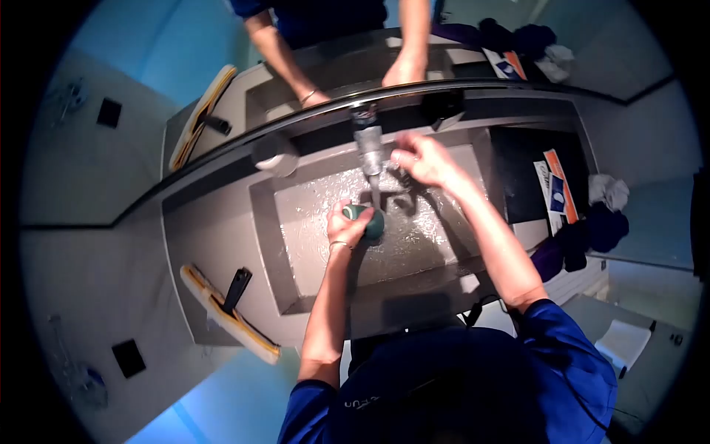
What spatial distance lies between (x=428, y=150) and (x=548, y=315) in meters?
0.287

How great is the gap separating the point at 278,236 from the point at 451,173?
0.457 m

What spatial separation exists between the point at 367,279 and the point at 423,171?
0.366 meters

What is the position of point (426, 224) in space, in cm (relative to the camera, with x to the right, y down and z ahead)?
(16.5, 0.0, 59.6)

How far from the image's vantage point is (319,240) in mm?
613

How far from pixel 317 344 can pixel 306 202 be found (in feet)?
1.297

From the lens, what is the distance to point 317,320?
35.6cm

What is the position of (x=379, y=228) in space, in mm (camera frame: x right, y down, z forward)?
(32, 10, 520)

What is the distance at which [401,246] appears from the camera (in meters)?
0.599

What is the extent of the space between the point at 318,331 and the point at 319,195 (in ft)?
1.238

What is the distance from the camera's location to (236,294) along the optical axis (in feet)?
1.459

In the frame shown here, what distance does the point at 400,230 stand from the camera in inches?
23.78

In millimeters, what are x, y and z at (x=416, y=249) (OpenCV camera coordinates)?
(139, 67, 595)

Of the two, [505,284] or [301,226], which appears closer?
[505,284]

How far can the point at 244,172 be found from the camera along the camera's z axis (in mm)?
599

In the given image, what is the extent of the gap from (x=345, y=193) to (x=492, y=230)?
16.10 inches

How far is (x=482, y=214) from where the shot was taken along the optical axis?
0.293 metres

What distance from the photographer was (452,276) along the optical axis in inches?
23.03

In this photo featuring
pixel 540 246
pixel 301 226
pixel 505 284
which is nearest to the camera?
pixel 505 284

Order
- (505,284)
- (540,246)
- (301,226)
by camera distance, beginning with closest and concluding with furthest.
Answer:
(505,284)
(540,246)
(301,226)

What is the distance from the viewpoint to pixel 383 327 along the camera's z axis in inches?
18.31

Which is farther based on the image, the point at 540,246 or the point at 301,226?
the point at 301,226
